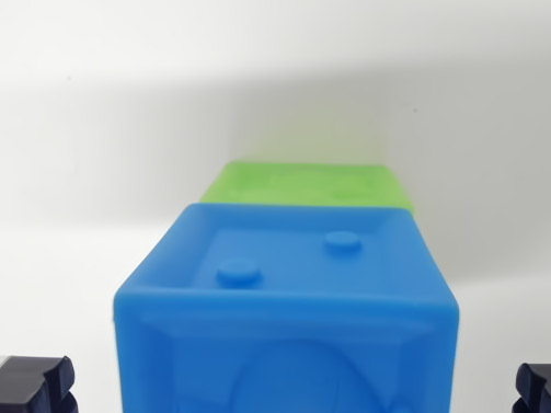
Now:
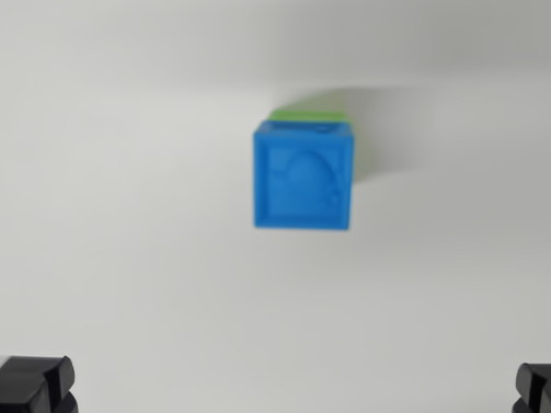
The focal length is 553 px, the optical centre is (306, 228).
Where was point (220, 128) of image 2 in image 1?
[122, 197]
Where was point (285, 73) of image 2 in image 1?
[255, 82]
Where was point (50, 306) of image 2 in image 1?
out of view
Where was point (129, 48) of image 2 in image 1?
out of view
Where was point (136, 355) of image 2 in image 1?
out of view
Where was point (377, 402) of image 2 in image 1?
out of view
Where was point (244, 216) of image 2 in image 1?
hidden
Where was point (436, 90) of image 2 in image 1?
out of view
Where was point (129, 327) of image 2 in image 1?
out of view
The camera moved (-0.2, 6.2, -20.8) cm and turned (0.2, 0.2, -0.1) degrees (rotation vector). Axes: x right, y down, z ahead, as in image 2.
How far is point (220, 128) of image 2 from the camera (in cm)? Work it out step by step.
In image 1: (122, 197)
Lens distortion: small
With the camera's turn undone = (122, 197) rotated by (-0.2, -0.2, 0.1) degrees = (120, 199)
Parallax in x = 120 - 220 = -100 px
Pixels from centre = 120 - 306 = -186 px
Depth = (focal length * move right - pixels from centre * move ahead) / parallax = (553 * (-0.2) - (-186) * (-20.8)) / (-100) = (-110.6 - 3868.8) / (-100) = -3979.4 / (-100) = 39.8 cm
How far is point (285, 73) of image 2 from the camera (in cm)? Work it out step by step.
In image 1: (255, 82)
Lens distortion: small
With the camera's turn undone = (255, 82) rotated by (-0.2, -0.2, 0.1) degrees = (253, 84)
Parallax in x = 253 - 285 = -32 px
Pixels from centre = 253 - 306 = -53 px
Depth = (focal length * move right - pixels from centre * move ahead) / parallax = (553 * (-0.2) - (-53) * (-20.8)) / (-32) = (-110.6 - 1102.4) / (-32) = -1213 / (-32) = 37.9 cm
